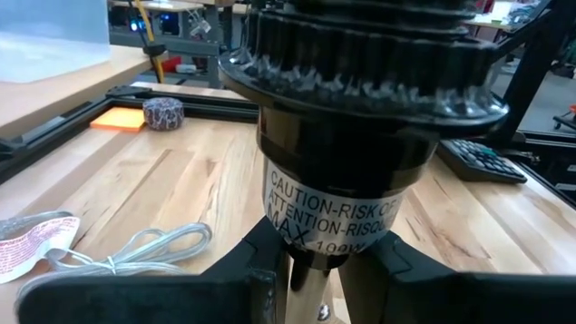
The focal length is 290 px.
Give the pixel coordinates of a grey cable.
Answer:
[133,253]

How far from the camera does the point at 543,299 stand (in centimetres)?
3.5

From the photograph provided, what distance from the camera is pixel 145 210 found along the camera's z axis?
27.2 centimetres

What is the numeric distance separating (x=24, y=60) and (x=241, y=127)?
0.37m

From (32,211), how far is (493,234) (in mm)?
441

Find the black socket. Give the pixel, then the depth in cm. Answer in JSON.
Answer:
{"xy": [325, 237], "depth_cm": 6.7}

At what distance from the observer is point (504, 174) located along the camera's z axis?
0.39 meters

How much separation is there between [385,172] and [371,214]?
0.01 meters

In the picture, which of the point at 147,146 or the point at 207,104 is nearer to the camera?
the point at 147,146

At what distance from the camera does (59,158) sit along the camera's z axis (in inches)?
12.78

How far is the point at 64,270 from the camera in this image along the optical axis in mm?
209

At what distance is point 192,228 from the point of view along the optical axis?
242 millimetres

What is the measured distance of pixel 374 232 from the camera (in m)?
0.07

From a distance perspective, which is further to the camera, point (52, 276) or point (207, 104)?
point (207, 104)

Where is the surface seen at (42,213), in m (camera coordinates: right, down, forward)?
(-0.210, 0.044, 0.248)

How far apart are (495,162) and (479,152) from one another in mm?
26

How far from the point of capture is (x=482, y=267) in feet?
0.86

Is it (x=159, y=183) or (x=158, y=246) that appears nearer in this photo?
(x=158, y=246)

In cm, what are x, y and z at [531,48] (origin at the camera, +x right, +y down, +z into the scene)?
(37.2, -17.4, 44.4)
